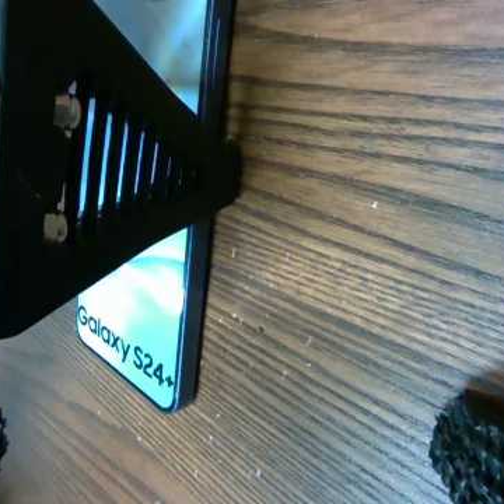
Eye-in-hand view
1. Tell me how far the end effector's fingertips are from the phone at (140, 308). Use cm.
8.1 cm.
